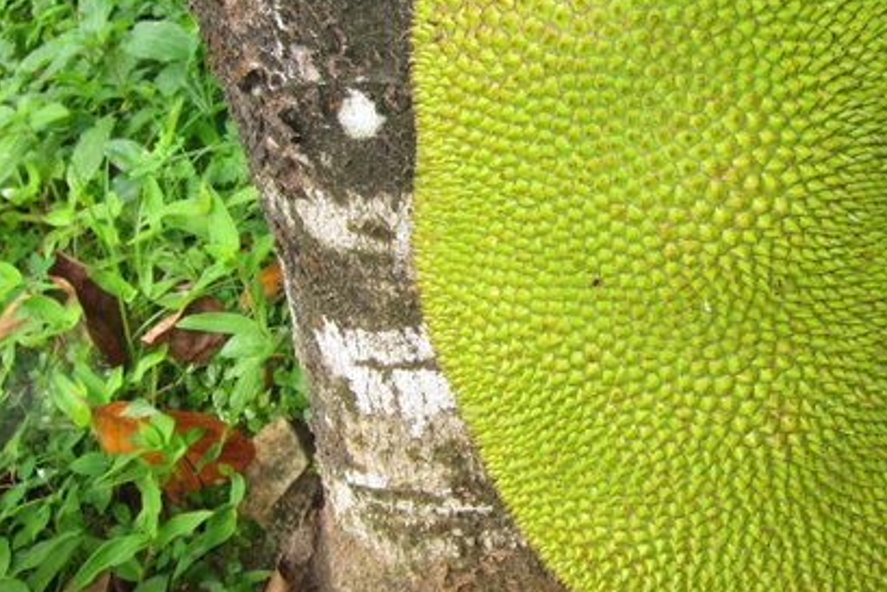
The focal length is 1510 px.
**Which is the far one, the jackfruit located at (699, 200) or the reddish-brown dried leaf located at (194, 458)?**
reddish-brown dried leaf

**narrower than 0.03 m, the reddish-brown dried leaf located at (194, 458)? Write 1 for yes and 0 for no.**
0

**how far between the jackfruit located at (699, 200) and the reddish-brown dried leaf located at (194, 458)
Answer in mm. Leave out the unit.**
545

